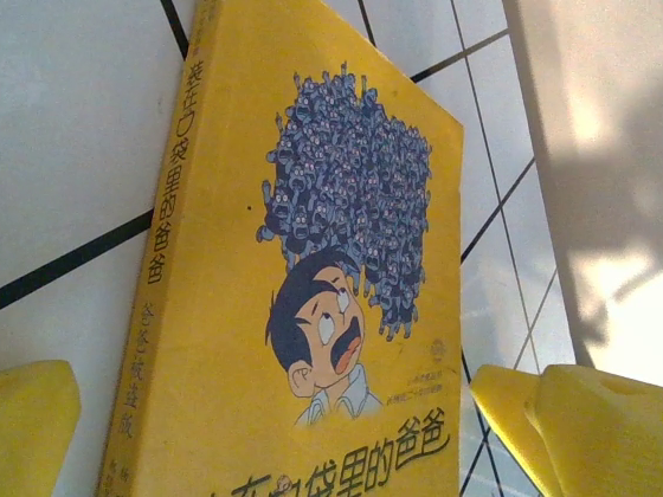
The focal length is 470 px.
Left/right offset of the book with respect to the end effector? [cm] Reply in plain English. In the left-right direction, the book is displaced from the claw by 0.4 cm to the left.
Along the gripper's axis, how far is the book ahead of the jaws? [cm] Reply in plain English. The forward distance from the fingertips along the gripper's pointing direction to the book is 3.0 cm.
